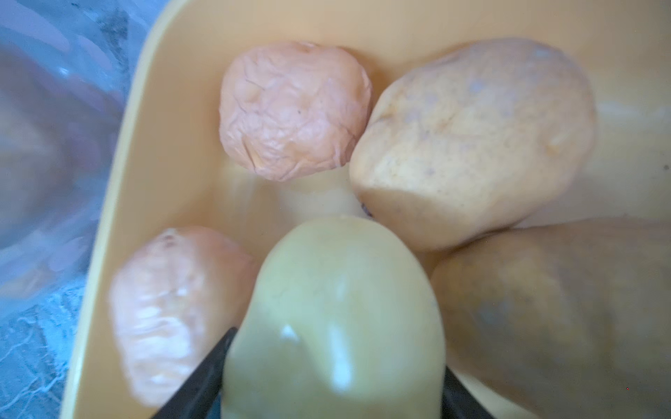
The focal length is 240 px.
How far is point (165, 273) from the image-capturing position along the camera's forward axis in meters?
0.102

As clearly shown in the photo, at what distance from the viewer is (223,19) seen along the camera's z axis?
109 millimetres

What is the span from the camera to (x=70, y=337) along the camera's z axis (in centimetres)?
20.9

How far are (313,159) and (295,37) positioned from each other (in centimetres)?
5.7

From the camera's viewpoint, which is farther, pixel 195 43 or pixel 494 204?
pixel 195 43

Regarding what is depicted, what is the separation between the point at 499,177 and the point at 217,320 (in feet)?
0.390

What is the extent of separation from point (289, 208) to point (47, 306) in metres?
0.261

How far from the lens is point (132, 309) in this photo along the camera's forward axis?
99 millimetres

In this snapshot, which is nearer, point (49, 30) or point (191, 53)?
point (191, 53)

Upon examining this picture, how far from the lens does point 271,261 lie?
2.91 inches

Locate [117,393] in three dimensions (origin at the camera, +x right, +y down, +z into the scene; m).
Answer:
(-0.098, 0.083, 0.112)

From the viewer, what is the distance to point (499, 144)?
72 millimetres

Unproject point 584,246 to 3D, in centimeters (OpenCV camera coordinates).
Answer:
(8.0, 1.1, 7.1)

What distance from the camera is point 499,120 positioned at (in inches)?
2.87

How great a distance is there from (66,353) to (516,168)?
13.56 inches

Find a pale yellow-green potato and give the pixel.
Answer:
[334, 308]

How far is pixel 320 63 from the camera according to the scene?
0.102 m

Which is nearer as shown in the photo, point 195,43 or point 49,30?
point 195,43
